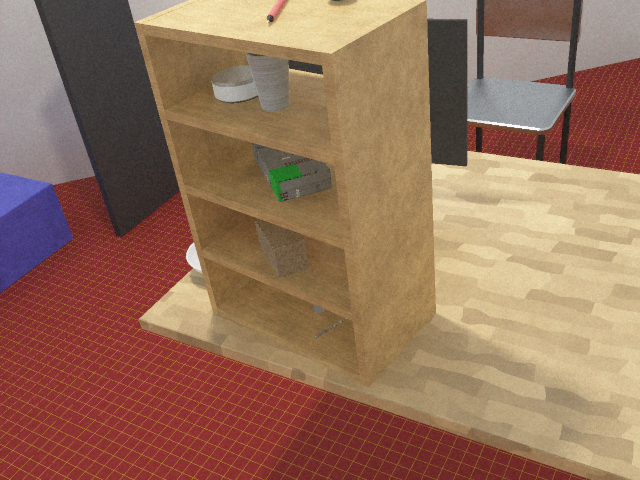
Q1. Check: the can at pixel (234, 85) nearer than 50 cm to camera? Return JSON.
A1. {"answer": false}

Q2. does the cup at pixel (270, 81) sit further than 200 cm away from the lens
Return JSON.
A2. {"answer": false}

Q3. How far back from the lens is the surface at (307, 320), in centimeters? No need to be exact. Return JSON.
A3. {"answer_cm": 133}

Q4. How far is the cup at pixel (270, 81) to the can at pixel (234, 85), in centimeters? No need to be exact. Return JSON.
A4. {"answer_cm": 9}

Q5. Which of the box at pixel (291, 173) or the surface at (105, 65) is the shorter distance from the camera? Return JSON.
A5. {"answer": "box at pixel (291, 173)"}

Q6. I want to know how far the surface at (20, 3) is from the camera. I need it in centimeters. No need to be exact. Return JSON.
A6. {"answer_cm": 315}

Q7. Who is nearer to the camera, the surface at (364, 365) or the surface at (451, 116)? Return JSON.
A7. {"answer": "surface at (364, 365)"}

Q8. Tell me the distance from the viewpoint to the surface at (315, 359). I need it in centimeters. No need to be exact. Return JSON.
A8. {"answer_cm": 126}

